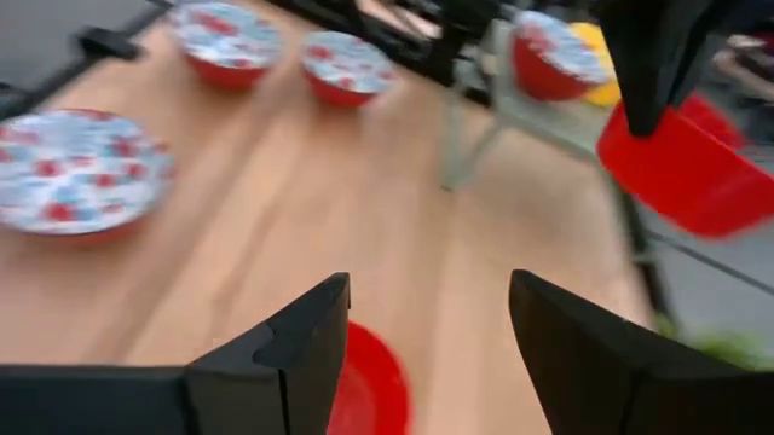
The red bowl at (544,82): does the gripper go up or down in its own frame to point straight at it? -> The gripper should go up.
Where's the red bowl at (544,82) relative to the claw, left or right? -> The red bowl at (544,82)? right.
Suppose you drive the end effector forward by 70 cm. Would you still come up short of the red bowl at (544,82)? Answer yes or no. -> no
